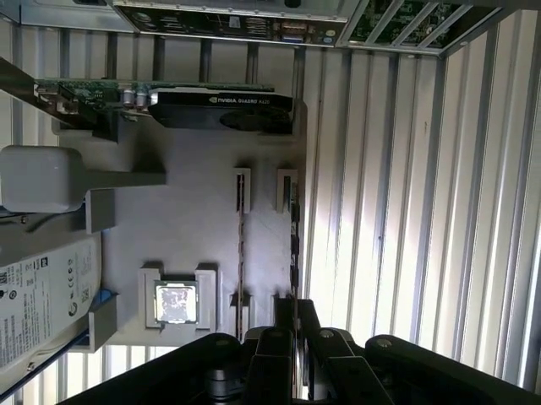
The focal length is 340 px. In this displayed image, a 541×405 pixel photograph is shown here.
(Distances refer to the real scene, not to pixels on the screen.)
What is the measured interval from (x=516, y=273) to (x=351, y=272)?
0.149 m

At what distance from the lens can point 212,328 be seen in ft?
0.919

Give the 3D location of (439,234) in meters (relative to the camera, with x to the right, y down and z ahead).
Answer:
(0.147, 0.025, 0.290)

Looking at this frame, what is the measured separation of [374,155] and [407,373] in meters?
0.212

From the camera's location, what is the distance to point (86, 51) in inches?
10.82

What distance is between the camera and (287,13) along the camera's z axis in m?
0.214

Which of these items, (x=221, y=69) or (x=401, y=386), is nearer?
(x=401, y=386)

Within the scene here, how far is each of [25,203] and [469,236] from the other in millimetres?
318

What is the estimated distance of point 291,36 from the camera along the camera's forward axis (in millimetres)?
247

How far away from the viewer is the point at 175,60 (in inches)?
10.82

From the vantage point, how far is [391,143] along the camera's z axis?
281mm

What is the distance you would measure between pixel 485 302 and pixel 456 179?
0.115 meters

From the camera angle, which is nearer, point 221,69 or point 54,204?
point 54,204

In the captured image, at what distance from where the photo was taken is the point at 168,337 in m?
0.292

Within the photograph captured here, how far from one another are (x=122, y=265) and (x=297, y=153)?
176mm

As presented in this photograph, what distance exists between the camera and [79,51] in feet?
0.901

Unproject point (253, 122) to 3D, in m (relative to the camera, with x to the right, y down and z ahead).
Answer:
(-0.012, -0.058, 0.233)

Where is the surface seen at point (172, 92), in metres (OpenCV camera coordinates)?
(-0.059, -0.068, 0.199)

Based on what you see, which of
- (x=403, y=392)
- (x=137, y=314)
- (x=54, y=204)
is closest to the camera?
(x=403, y=392)

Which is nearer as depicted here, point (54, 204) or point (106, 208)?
point (54, 204)

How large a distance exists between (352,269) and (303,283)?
4.4 centimetres

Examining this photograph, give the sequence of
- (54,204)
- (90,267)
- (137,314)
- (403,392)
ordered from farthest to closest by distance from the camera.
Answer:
(137,314) > (90,267) > (54,204) > (403,392)

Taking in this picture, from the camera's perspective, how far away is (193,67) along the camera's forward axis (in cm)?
27.5
